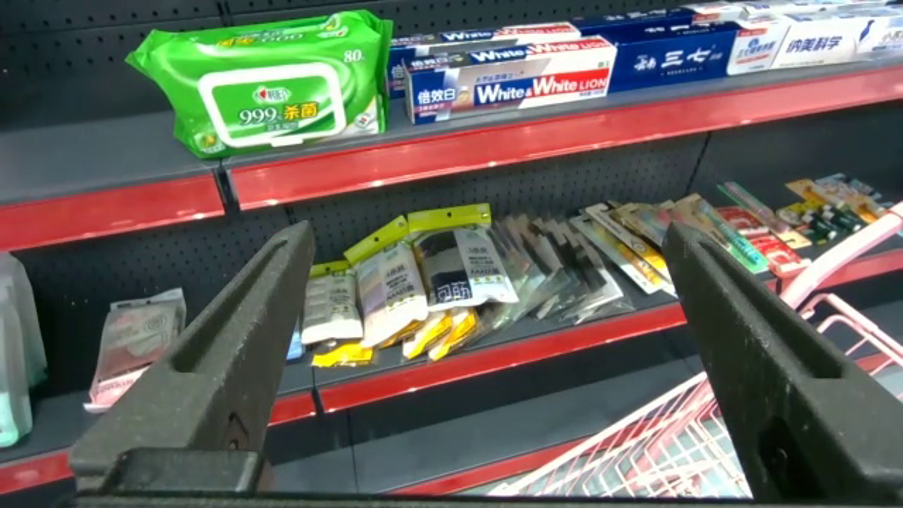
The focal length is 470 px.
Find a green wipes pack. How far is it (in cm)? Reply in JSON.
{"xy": [274, 83], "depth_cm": 39.9}
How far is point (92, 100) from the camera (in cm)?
55.1
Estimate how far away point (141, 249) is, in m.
0.800
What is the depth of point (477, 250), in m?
0.781
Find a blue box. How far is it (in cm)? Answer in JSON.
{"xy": [672, 54], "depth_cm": 51.0}
